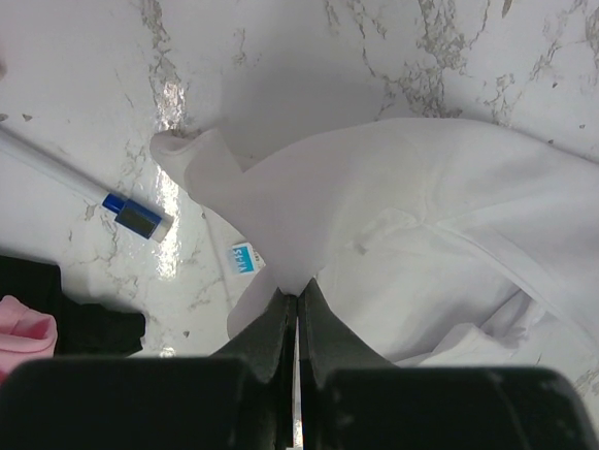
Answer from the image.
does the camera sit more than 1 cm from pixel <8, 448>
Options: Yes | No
Yes

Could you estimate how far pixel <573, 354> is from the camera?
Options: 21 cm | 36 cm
36 cm

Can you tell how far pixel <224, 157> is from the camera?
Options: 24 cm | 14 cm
24 cm

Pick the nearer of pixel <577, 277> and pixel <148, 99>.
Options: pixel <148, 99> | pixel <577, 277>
pixel <148, 99>

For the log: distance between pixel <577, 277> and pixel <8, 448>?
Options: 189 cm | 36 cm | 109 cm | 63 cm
36 cm

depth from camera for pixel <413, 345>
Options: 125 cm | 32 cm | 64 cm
32 cm

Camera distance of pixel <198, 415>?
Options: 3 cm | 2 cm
3 cm

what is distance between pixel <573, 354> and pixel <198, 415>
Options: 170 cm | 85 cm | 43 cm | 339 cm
43 cm

